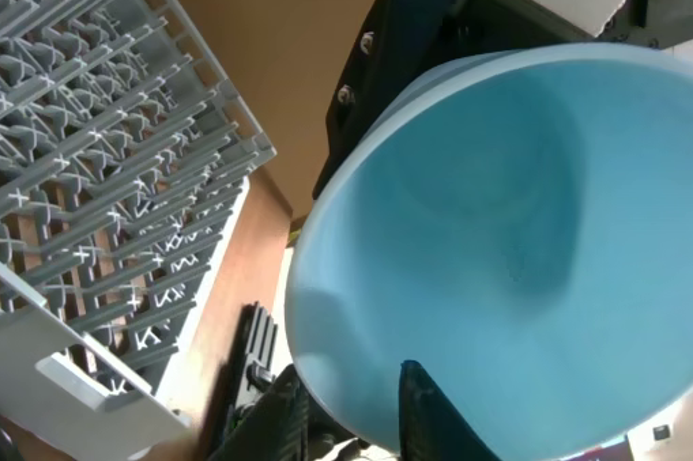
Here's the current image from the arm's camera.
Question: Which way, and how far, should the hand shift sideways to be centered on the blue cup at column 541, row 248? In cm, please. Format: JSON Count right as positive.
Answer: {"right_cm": 6.0}

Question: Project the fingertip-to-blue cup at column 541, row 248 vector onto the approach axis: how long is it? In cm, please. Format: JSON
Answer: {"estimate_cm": 5.3}

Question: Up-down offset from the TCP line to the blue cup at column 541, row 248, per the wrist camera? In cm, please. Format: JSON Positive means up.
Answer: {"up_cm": 0.5}

